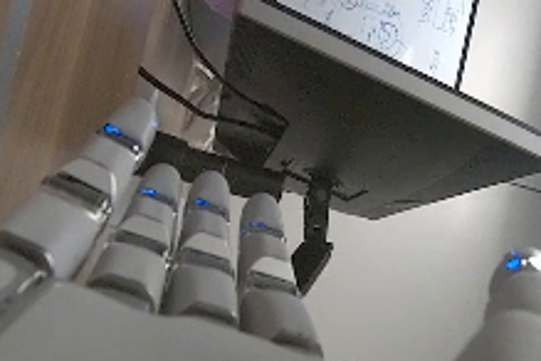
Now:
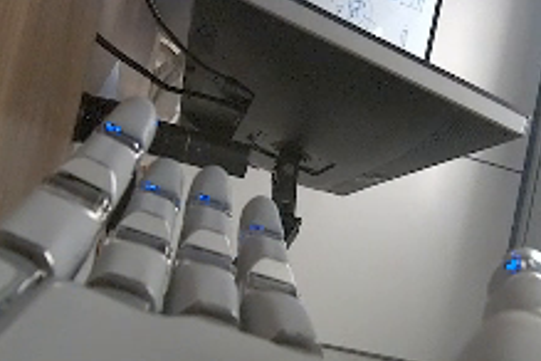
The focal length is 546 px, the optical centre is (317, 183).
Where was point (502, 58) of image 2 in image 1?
[535, 81]
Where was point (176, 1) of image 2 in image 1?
[212, 31]
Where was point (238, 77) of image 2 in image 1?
[271, 105]
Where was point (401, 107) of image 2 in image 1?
[430, 133]
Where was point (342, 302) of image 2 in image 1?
[375, 328]
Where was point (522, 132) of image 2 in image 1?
out of view
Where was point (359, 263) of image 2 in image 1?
[389, 286]
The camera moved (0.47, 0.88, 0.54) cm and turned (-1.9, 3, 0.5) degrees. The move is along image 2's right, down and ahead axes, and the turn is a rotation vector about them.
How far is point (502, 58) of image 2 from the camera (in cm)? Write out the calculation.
In image 1: (535, 81)
Lens distortion: small, but non-square pixels can throw off triangulation
Depth ≈ 245.5 cm
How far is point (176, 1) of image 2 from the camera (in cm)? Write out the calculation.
In image 1: (212, 31)
Lens distortion: small, but non-square pixels can throw off triangulation
Depth ≈ 59.2 cm
